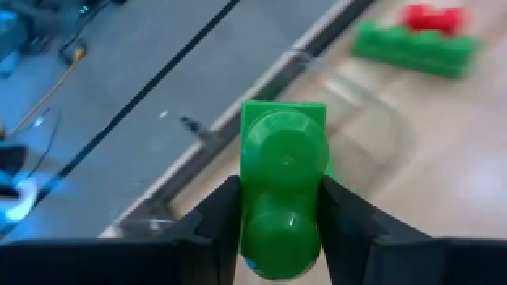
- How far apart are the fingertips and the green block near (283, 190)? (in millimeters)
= 23
